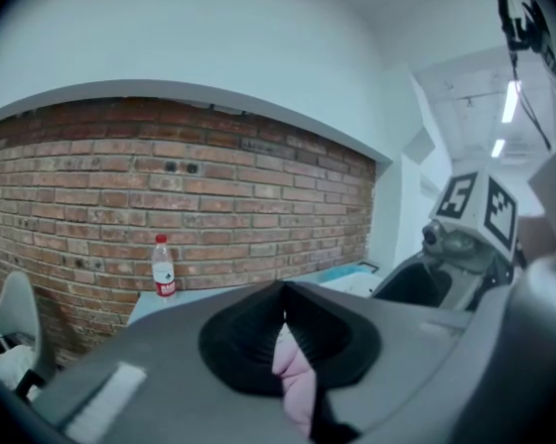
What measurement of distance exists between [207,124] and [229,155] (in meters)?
0.140

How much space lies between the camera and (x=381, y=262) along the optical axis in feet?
2.855

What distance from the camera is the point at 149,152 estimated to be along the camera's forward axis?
372 mm

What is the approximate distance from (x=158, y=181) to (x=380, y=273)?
109.5cm

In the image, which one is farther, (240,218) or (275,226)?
(275,226)

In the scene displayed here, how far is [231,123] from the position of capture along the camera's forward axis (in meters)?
0.472

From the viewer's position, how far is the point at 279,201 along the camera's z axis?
23.92 inches

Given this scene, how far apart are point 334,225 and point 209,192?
615mm

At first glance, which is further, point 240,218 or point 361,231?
point 361,231

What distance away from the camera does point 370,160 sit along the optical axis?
857 mm

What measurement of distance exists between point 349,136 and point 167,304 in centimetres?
95.7

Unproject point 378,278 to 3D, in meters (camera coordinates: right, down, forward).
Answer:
(0.204, 0.120, 0.264)

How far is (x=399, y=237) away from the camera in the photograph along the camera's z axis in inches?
31.21

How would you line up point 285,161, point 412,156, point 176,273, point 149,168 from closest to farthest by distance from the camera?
point 149,168, point 176,273, point 285,161, point 412,156

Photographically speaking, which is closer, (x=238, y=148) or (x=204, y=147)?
(x=204, y=147)

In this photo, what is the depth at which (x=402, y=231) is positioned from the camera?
2.631 feet

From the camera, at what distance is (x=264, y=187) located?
570 millimetres

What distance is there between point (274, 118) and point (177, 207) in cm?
47.4

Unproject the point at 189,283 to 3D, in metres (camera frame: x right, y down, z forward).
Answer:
(-0.327, 0.234, 0.494)

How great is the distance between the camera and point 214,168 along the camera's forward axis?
1.570 feet

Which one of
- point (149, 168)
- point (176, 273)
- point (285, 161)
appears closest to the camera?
point (149, 168)

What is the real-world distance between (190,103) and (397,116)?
1155 millimetres

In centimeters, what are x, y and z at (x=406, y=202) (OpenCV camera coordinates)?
(83.9, -11.2, 79.3)
